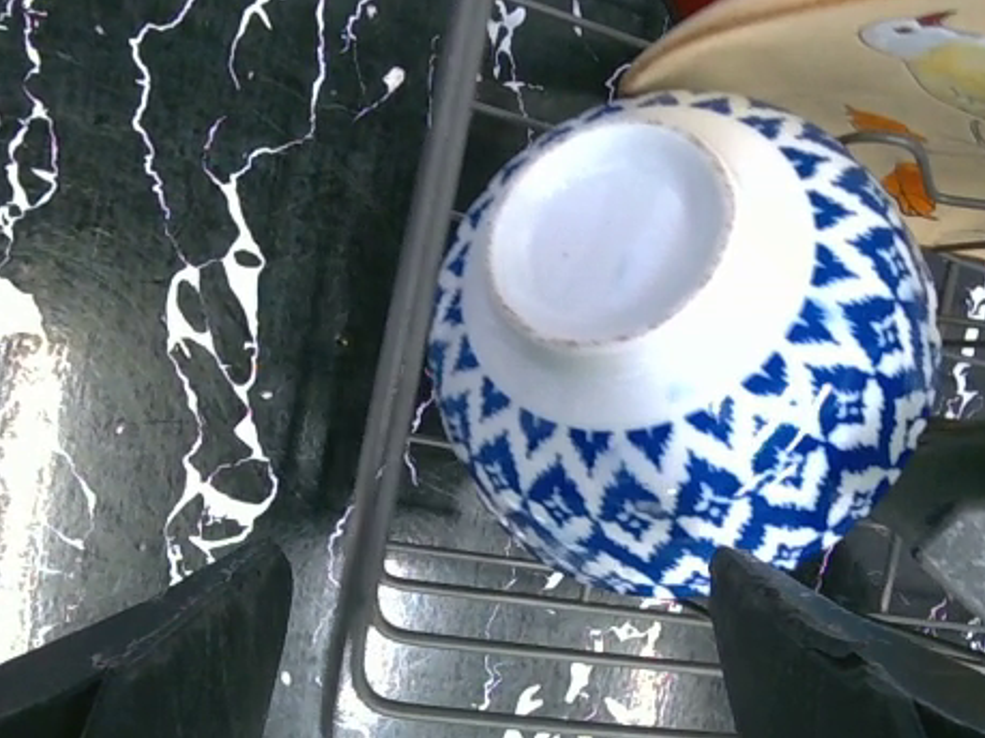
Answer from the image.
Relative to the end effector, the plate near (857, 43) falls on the right.
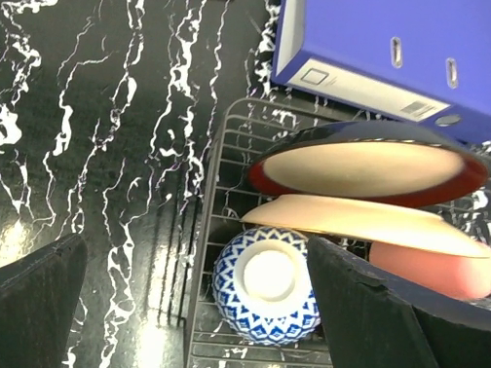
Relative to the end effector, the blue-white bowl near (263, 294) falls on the right.
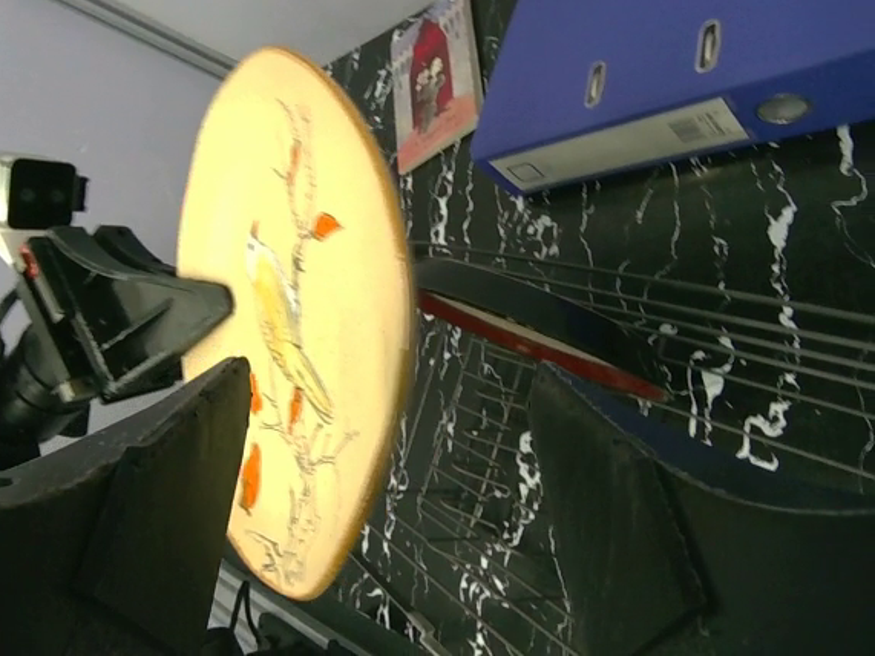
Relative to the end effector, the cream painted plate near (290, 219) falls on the left.
